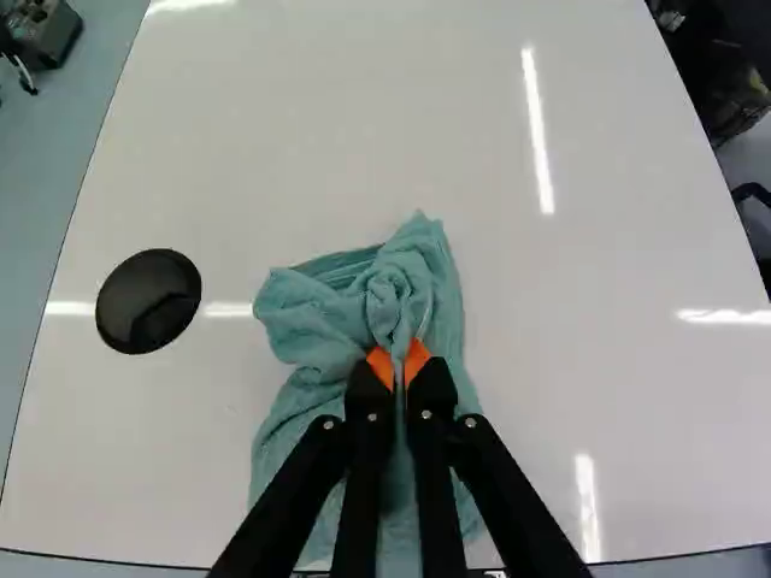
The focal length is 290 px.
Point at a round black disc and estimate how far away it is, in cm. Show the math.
Position in the image: (148, 301)
Endpoints: (106, 343), (189, 259)
Apparent size = √((189 - 106)² + (343 - 259)²) = 118 px
True size ≈ 9.0 cm
Depth = focal length · true size / apparent size = 290 · 9.0 / 118 = 22.1 cm
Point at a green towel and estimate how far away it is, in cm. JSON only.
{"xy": [316, 326], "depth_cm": 17.2}
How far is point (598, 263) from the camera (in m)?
0.231
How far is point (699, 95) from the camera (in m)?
1.010
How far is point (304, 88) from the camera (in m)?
0.284
